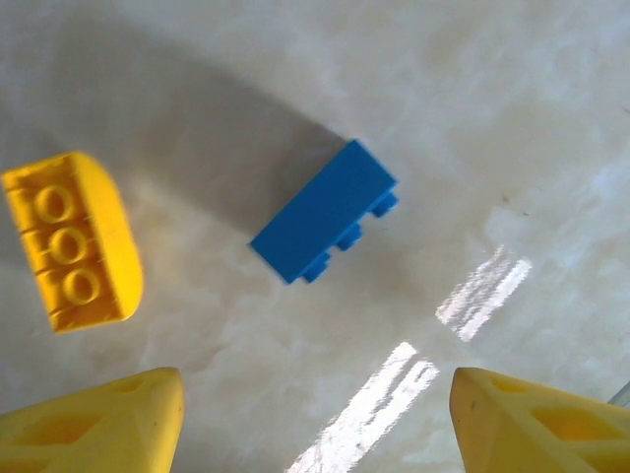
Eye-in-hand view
**Measure the sideways offset of the yellow brick at (75, 241) from the jaws.
(A) left: 0.091 m (B) right: 0.091 m**
A

**Tell me the along-axis distance from the gripper's tips to the yellow brick at (75, 241).
(A) 0.063 m (B) 0.134 m**
A

**To aim straight at the yellow brick at (75, 241), how far up or down in the gripper's own frame should the gripper travel in metres?**
Up: 0.009 m

